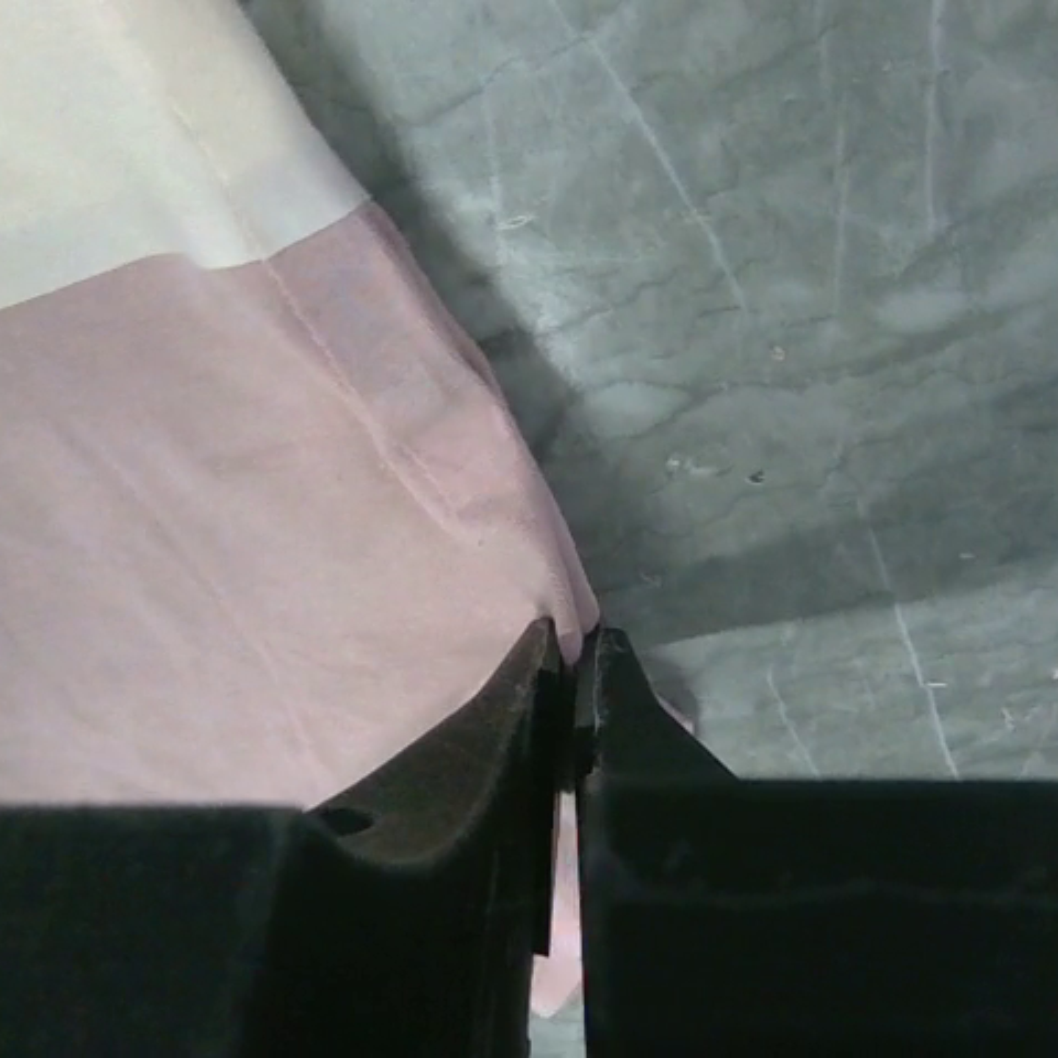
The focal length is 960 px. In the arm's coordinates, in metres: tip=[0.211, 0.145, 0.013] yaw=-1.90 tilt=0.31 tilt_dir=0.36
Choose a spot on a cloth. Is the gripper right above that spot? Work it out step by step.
Cloth: at (104, 474)
Where the gripper would land: (589, 624)
Gap right in the image: about -0.077 m
Gap up in the image: about 0.021 m
Image right, in the arm's axes = (cos(yaw), sin(yaw)) = (cos(-1.90), sin(-1.90)) = (-0.323, -0.946)
Image up, in the arm's axes = (-sin(yaw), cos(yaw)) = (0.946, -0.323)
Move = gap right * image right + gap up * image up = -0.077 * (-0.323, -0.946) + 0.021 * (0.946, -0.323) = (0.045, 0.066) m
New position = tip + move = (0.211, 0.145) + (0.045, 0.066) = (0.256, 0.211) m
Distance to move = sqrt(0.045^2 + 0.066^2) = 0.080 m
Lined up (within 0.02 m)? 0.080 >= 0.02, so no
